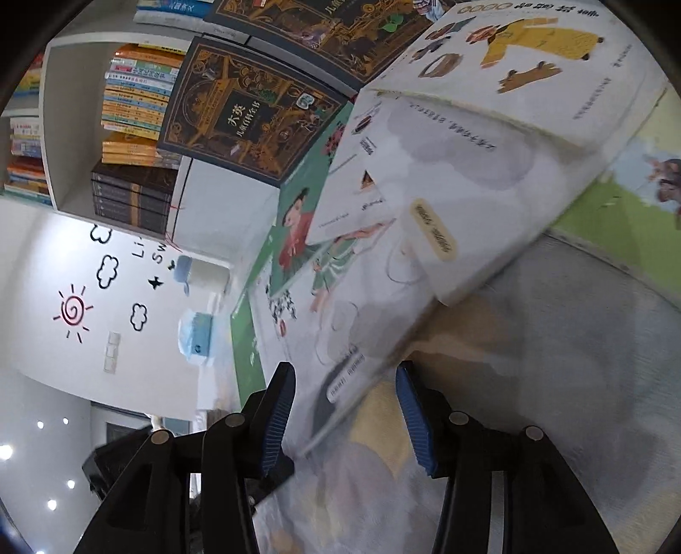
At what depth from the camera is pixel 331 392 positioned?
0.508 ft

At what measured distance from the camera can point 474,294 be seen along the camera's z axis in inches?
3.71

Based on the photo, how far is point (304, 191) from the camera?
0.287 meters

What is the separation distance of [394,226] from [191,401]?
5.659 feet

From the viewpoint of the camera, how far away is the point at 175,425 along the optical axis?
1484 millimetres

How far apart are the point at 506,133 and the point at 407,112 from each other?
0.287ft

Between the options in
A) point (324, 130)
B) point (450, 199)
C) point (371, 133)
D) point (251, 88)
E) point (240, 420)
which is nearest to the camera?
point (240, 420)

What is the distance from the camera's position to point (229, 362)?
0.376 m

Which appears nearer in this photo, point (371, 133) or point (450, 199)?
point (450, 199)

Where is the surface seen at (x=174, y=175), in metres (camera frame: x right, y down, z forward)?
(-0.364, -0.272, 0.434)

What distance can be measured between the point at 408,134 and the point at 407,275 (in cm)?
8.8

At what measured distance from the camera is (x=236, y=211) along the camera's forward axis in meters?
0.490

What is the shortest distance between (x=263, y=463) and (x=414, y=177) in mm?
137

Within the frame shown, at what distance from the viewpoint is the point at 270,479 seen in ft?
0.455

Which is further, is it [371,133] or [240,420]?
[371,133]

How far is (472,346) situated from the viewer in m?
0.091

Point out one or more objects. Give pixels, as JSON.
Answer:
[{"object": "white bookshelf", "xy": [71, 121]}]

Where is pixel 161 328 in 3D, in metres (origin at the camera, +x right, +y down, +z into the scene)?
(-1.165, 0.174, 1.389)
